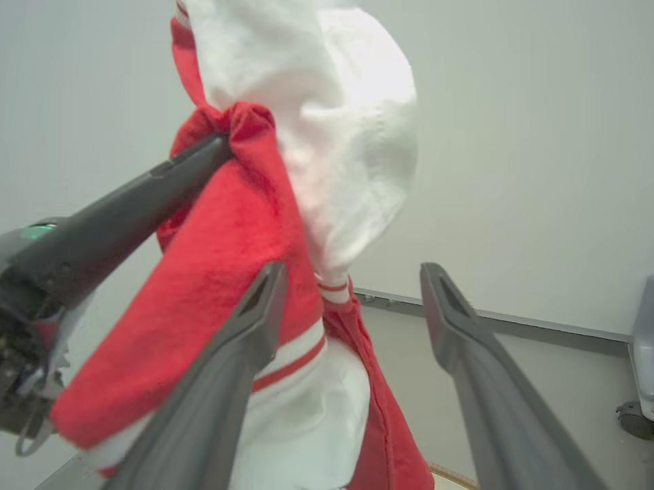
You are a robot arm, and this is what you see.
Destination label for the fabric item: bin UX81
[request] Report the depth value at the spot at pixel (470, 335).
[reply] about 7.5 cm
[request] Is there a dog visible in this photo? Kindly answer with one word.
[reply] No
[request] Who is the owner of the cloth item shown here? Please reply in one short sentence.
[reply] The photo does not indicate who owns it.
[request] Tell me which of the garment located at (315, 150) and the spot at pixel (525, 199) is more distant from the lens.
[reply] the spot at pixel (525, 199)
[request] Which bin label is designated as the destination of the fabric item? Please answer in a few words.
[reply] Bin UX81
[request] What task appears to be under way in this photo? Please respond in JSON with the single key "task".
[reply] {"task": "handling a piece of fabric with robotic grippers"}
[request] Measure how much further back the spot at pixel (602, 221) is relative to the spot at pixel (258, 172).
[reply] about 48.0 cm
